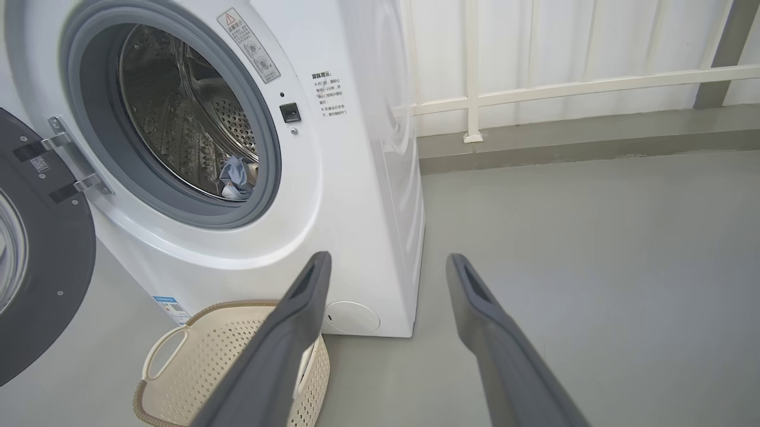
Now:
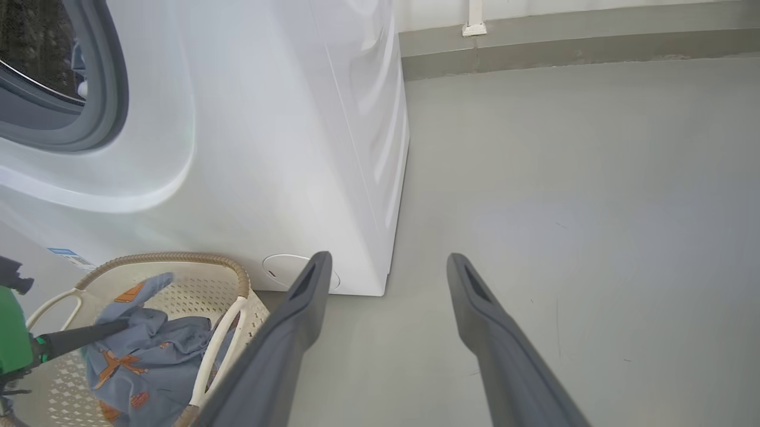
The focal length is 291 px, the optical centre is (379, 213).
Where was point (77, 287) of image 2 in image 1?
[187, 324]
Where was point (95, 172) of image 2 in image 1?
[226, 241]
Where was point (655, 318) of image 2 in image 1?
[613, 352]
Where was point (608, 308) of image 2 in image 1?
[578, 346]
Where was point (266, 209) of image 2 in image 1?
[340, 267]
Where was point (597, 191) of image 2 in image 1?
[570, 260]
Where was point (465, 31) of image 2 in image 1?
[466, 139]
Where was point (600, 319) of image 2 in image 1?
[572, 354]
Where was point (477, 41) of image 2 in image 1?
[475, 147]
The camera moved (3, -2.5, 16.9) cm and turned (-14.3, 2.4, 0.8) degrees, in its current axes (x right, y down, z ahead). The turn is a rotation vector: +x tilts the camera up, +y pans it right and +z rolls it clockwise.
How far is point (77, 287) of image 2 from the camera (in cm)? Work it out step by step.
In image 1: (187, 324)
Lens distortion: too large to triangulate
Depth by eye ≈ 36.0 cm
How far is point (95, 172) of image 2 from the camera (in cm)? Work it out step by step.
In image 1: (226, 241)
Lens distortion: too large to triangulate
Depth by eye ≈ 30.0 cm
